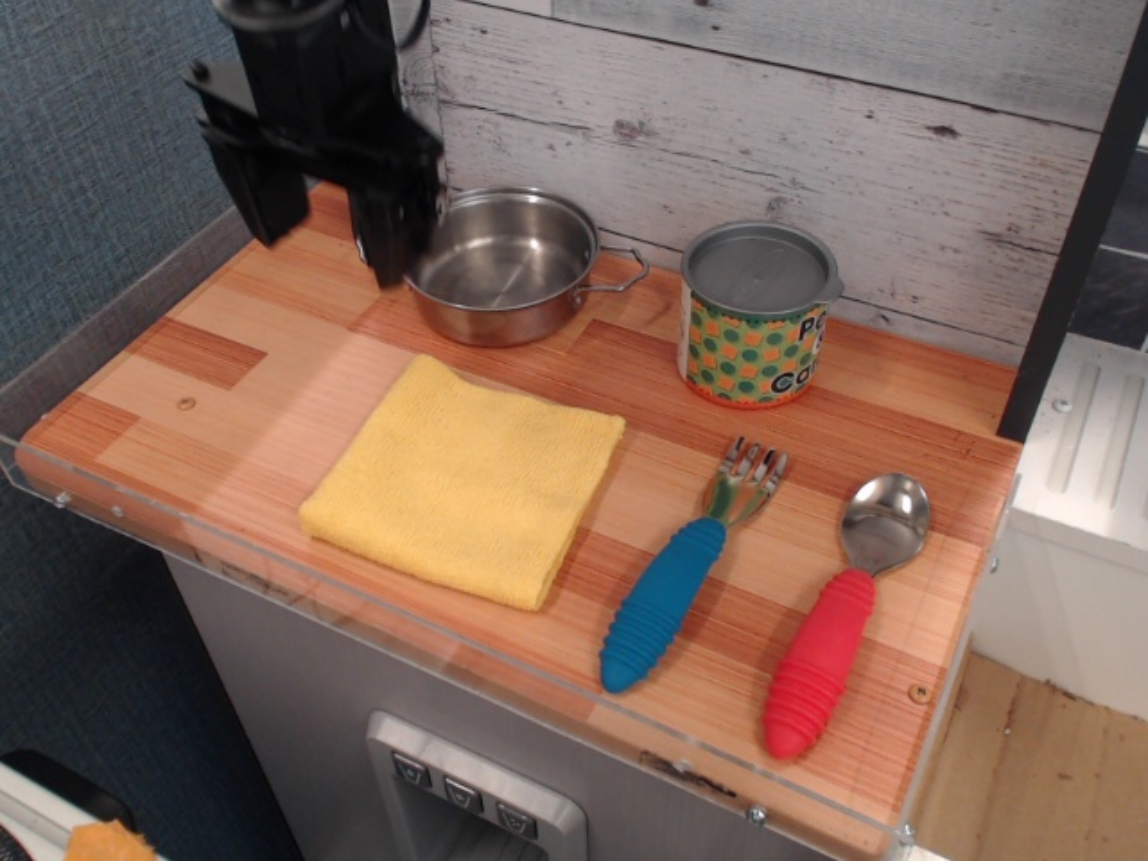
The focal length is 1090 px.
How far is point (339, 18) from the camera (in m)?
0.34
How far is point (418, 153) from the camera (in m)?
0.35
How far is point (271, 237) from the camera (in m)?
0.42
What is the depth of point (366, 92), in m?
0.37
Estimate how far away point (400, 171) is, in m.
0.37
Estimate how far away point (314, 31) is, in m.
0.34
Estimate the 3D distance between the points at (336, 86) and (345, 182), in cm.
3.6
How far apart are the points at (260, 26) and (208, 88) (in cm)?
6.4
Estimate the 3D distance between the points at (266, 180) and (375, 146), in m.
0.07
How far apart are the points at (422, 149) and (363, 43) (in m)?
0.04
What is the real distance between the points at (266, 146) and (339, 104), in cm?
4.3
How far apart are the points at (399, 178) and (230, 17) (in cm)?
7.1
